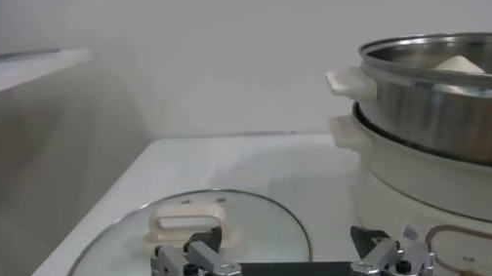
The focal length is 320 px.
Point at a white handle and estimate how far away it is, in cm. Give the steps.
Location: (350, 85)
Edge pixels: (328, 84), (375, 84)
Apparent size = 375 − 328 = 47 px
True size ≈ 4.9 cm
Depth = focal length × true size ÷ apparent size = 320 × 4.9 ÷ 47 = 33.4 cm
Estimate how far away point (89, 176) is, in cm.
79.5
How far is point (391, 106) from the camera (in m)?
0.30
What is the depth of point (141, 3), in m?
0.62
